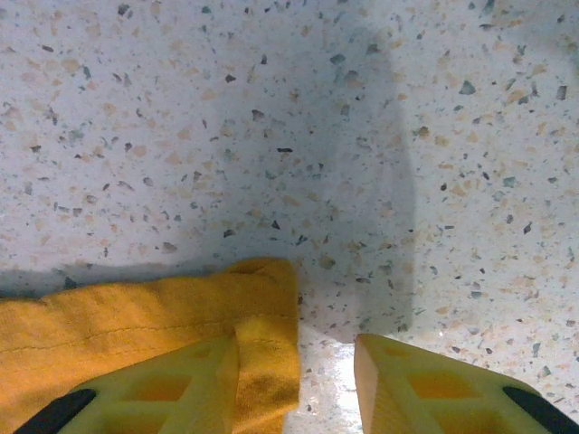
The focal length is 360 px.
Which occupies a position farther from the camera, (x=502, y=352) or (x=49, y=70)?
(x=502, y=352)

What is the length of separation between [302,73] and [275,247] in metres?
0.043

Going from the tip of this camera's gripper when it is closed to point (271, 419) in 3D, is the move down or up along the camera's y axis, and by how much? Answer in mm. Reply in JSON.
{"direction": "down", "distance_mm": 22}

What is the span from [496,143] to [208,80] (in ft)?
0.235

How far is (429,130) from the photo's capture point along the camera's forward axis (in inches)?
3.39

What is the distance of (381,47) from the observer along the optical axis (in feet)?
0.266

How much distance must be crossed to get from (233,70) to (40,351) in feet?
0.279

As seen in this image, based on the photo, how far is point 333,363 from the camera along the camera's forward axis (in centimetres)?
10.0

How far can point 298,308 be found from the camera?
9.4 cm

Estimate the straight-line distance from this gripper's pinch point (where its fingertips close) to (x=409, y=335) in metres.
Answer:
0.033

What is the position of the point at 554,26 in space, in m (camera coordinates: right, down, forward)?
(0.061, -0.045, 0.082)

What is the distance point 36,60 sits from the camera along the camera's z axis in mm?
79

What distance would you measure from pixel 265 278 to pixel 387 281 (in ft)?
0.108

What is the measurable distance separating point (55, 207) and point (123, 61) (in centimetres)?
3.9

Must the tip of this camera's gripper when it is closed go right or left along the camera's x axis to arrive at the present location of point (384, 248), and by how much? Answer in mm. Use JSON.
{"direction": "right", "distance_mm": 23}

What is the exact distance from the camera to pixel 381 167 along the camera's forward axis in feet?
0.288

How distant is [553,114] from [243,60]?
0.250ft

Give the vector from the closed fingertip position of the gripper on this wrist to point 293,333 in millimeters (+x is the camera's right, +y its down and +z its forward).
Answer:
(-1, -5, 0)

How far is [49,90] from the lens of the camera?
8.0 centimetres

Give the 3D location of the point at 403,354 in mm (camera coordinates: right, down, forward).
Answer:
(24, 29, 77)

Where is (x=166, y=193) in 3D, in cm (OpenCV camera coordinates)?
(-3.0, -0.7, 8.7)

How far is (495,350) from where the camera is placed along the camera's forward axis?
10.2cm

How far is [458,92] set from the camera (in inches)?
3.31
